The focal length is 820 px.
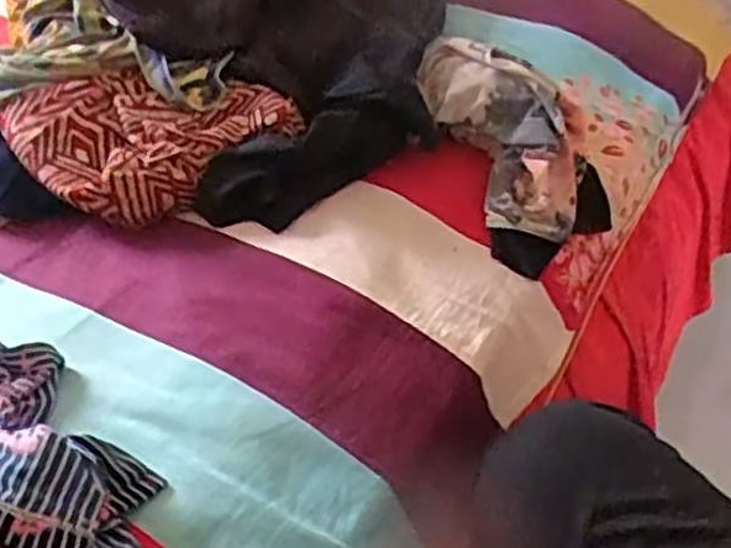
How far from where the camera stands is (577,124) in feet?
2.284

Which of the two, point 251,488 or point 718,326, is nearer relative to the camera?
point 251,488

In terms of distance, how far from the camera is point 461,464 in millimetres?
523

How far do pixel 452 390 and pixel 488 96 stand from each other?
26.5 cm

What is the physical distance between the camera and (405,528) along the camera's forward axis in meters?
0.494

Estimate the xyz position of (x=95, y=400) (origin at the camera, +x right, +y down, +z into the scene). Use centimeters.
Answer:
(-16.8, 7.9, 51.6)

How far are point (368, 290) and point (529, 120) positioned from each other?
0.678 ft

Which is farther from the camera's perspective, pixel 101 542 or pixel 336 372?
pixel 336 372

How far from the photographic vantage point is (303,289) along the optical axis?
590 millimetres

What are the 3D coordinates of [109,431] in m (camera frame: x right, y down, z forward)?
(-0.154, 0.094, 0.495)

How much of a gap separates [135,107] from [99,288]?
0.565 ft

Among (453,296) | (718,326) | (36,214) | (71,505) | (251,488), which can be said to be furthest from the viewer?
(718,326)

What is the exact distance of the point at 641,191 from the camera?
76.9 centimetres

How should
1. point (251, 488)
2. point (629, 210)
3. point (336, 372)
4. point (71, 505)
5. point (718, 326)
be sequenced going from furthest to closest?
point (718, 326) → point (629, 210) → point (336, 372) → point (251, 488) → point (71, 505)

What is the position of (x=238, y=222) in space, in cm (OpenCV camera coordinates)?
(-9.9, -4.0, 64.4)

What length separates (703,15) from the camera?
0.991m

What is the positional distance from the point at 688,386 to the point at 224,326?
0.805 metres

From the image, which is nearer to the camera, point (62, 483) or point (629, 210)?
point (62, 483)

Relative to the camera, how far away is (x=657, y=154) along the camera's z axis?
2.576ft

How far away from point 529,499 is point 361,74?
0.388 m

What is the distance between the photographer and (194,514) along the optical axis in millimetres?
454

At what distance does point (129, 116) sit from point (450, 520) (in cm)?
41.2

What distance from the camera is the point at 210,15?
0.709 metres
